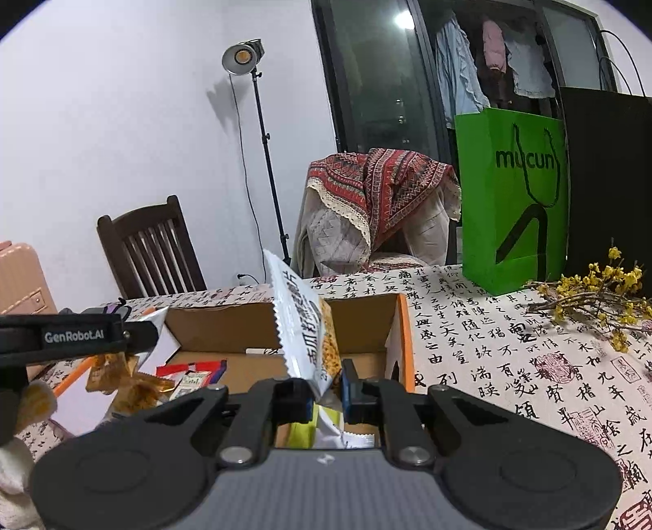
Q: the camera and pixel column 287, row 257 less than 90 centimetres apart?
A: No
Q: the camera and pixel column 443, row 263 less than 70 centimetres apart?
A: No
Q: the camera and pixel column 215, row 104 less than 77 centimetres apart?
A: No
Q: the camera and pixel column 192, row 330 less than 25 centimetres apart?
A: No
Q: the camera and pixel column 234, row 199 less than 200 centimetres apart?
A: Yes
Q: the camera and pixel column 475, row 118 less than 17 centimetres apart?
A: No
